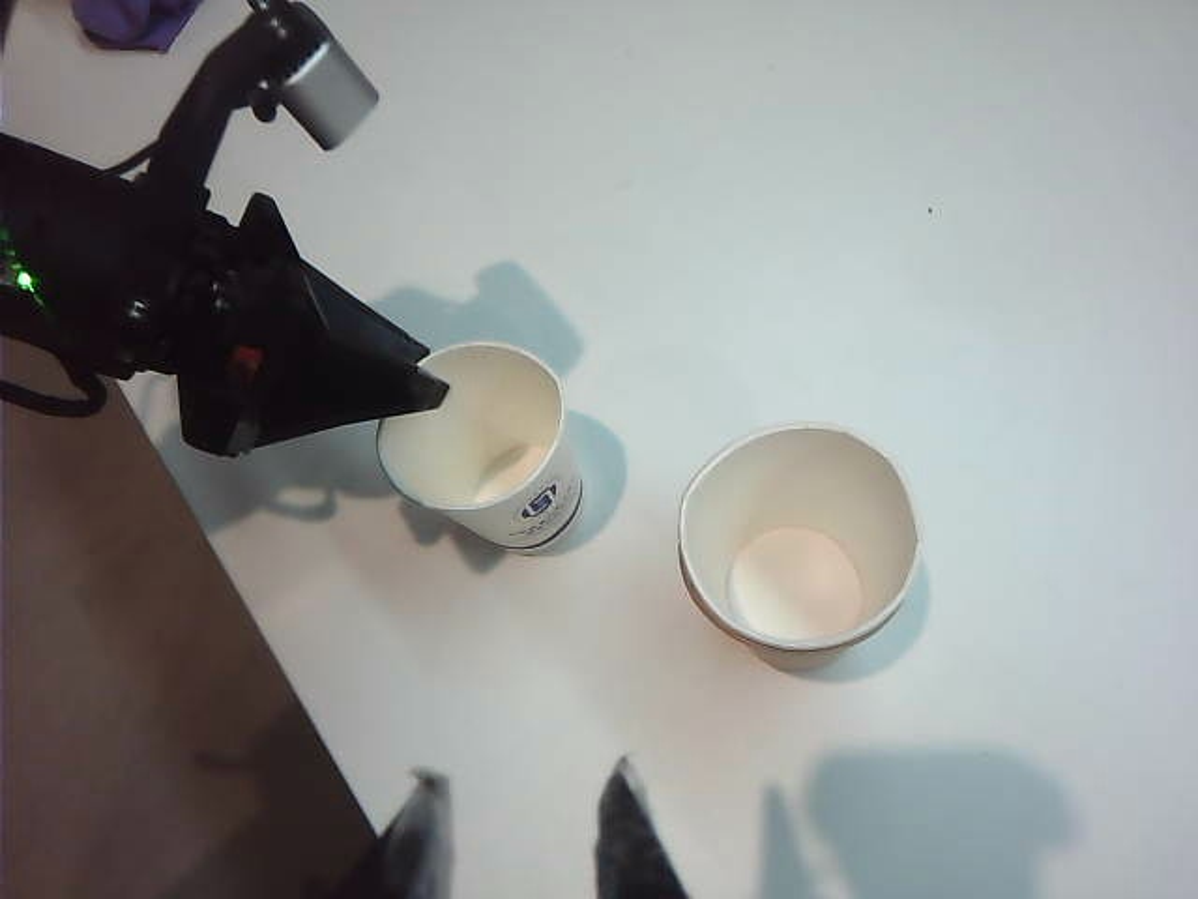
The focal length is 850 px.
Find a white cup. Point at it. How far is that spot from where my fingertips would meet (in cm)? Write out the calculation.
Where the fingertips would meet: at (530, 778), depth ≈ 9.6 cm
White cup: at (483, 459), depth ≈ 40.0 cm
Forward = object depth − fingertip depth = 40.0 − 9.6 = 30.4 cm
Right of the fingertips ≈ -5.0 cm
Down from the fingertips ≈ -3.1 cm
Distance = √(forward² + right² + down²) = √(30.4² + (-5.0)² + (-3.1)²) = 31.0 cm
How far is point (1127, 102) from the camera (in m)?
0.43
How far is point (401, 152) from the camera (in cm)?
51.3
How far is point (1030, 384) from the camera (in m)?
0.38
